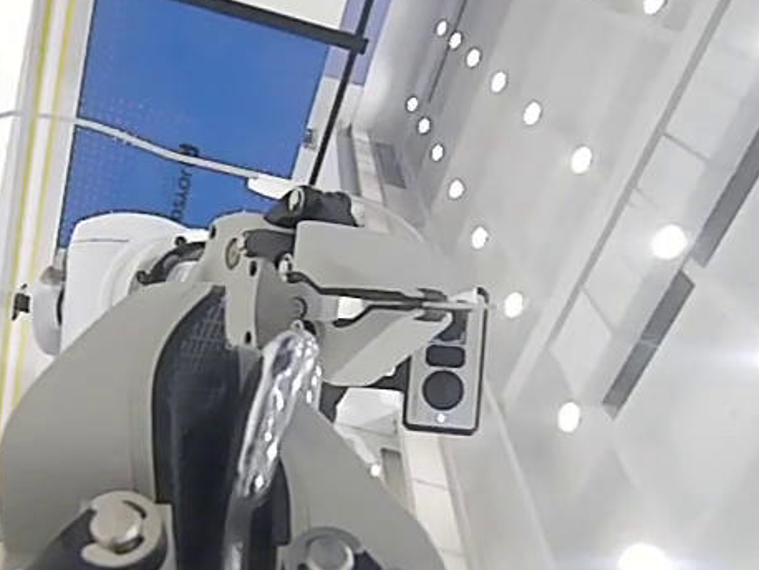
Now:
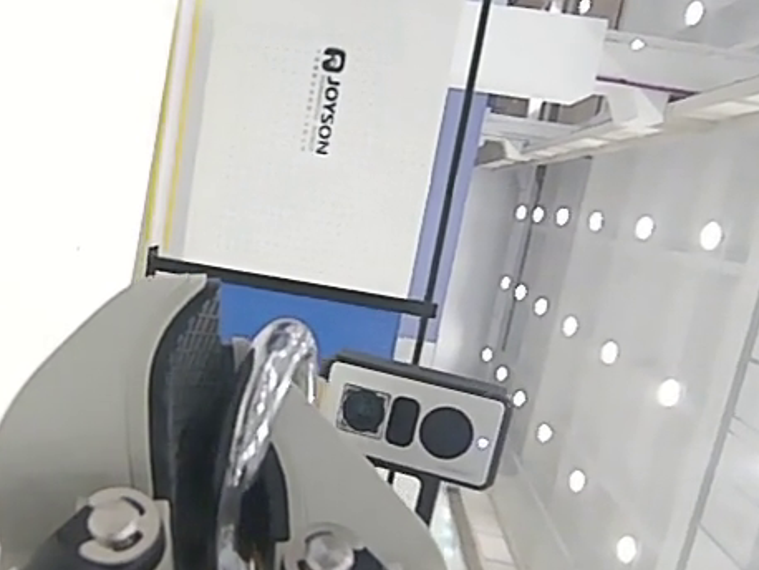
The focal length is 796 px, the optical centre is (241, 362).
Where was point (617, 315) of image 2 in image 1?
[546, 74]
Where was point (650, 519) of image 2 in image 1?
[539, 279]
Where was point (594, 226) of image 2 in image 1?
out of view
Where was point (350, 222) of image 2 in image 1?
out of view
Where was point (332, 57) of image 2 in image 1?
out of view
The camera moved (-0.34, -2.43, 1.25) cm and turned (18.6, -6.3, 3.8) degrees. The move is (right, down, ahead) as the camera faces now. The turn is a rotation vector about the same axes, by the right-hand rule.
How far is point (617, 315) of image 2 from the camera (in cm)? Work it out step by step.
Same point in image 1: (546, 74)
Lens distortion: small
Corrected for the turn = (546, 74) rotated by (-18.6, 6.3, -3.8) degrees = (616, 316)
Shift in x = 616 − 617 = -1 px, too small to triangulate
Depth by eye ≈ 660.0 cm
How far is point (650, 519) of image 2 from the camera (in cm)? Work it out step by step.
Same point in image 1: (539, 279)
Lens distortion: small
Corrected for the turn = (539, 279) rotated by (-18.6, 6.3, -3.8) degrees = (652, 519)
Shift in x = 652 − 650 = 2 px, too small to triangulate
Depth by eye ≈ 606.4 cm
